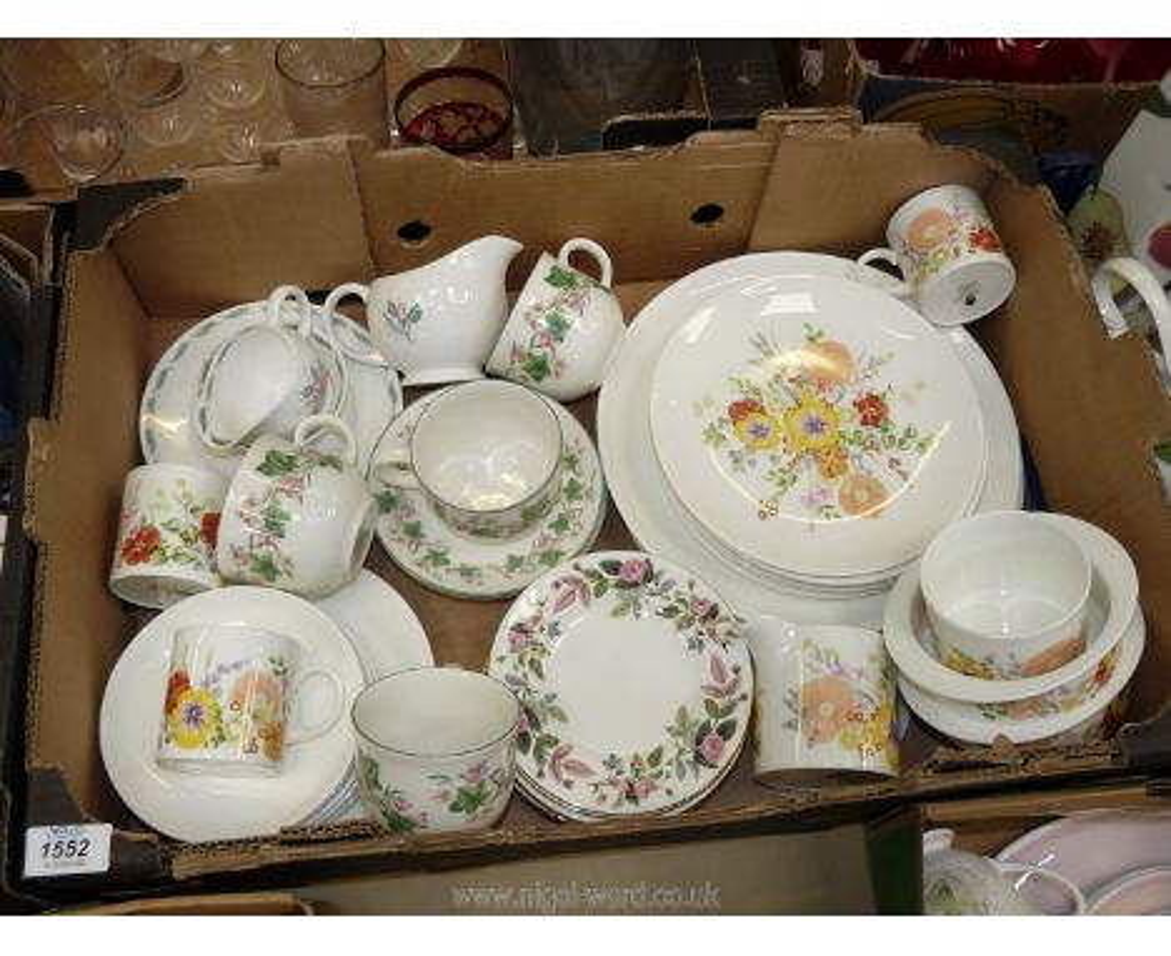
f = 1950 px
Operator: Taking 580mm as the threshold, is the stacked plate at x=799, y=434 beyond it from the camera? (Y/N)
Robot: Y
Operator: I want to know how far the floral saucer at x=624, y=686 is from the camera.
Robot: 1130mm
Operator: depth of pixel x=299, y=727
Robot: 1095mm
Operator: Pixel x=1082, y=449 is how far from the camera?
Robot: 1150mm
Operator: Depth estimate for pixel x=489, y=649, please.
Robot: 1160mm
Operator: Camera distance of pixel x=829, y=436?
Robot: 1185mm
